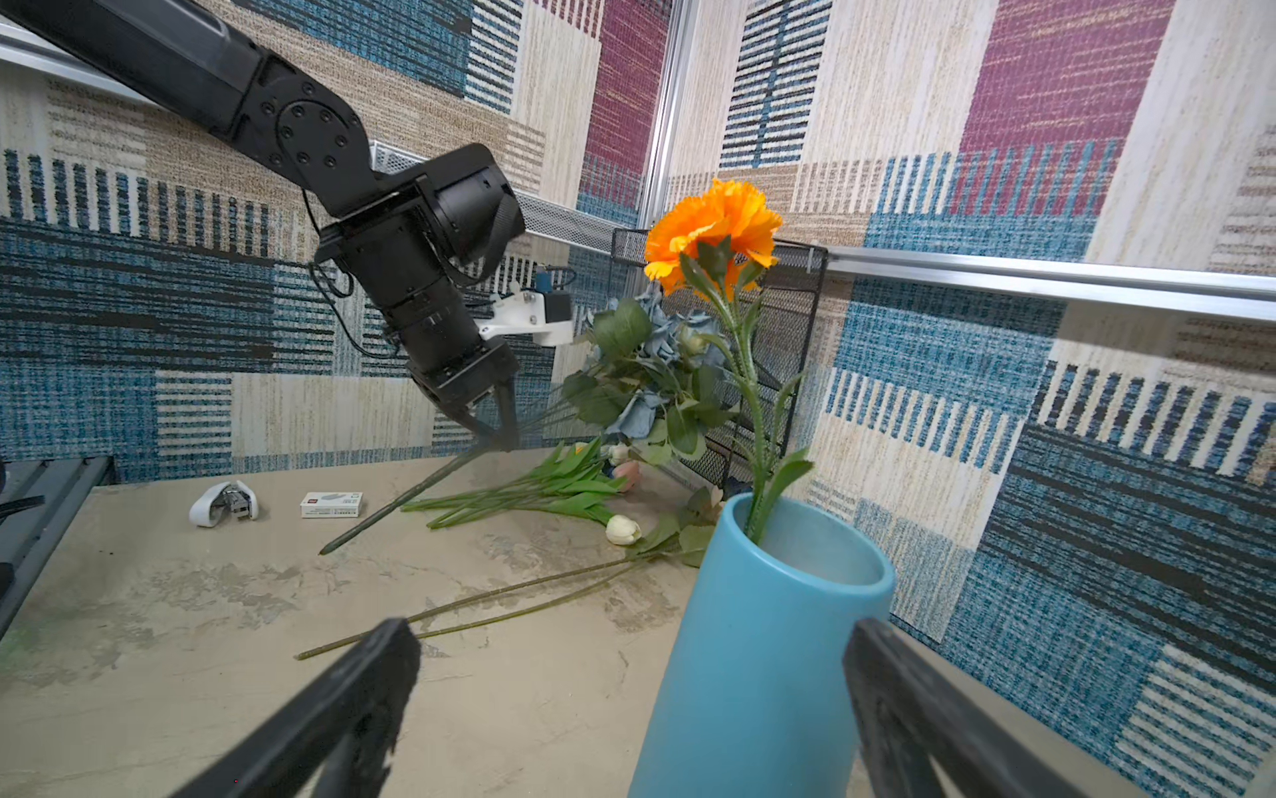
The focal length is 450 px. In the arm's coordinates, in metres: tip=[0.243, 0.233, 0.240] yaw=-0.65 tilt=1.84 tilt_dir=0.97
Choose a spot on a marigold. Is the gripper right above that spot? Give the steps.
Marigold: pixel (733, 211)
Where the gripper would land: below the picture
Gap right in the picture ≈ 0.036 m
Gap up in the picture ≈ 0.176 m
Picture right, in the arm's axes = (cos(yaw), sin(yaw)) = (cos(-0.65), sin(-0.65)) = (0.796, -0.605)
Picture up, in the arm's axes = (-sin(yaw), cos(yaw)) = (0.605, 0.796)
Move = gap right · picture right + gap up · picture up = 0.036 · (0.796, -0.605) + 0.176 · (0.605, 0.796) = (0.135, 0.118) m
Target = tip + move = (0.243, 0.233) + (0.135, 0.118) = (0.378, 0.351) m
Distance to move = √(0.135² + 0.118²) = 0.179 m
Lined up (within 0.02 m)? 0.179 ≥ 0.02, so no
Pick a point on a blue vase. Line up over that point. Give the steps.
Blue vase: pixel (751, 729)
Where the gripper would land: below the picture
Gap right in the picture ≈ 0.063 m
Gap up in the picture ≈ 0.062 m
Picture right, in the arm's axes = (cos(yaw), sin(yaw)) = (cos(-0.65), sin(-0.65)) = (0.796, -0.605)
Picture up, in the arm's axes = (-sin(yaw), cos(yaw)) = (0.605, 0.796)
Move = gap right · picture right + gap up · picture up = 0.063 · (0.796, -0.605) + 0.062 · (0.605, 0.796) = (0.088, 0.011) m
Target = tip + move = (0.243, 0.233) + (0.088, 0.011) = (0.331, 0.244) m
Distance to move = √(0.088² + 0.011²) = 0.089 m
Lined up to begin with (within 0.02 m)? 0.089 ≥ 0.02, so no
